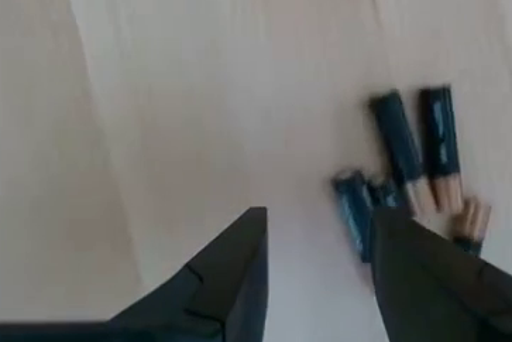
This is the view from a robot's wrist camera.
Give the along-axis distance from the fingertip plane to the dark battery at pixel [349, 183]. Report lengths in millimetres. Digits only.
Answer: 42
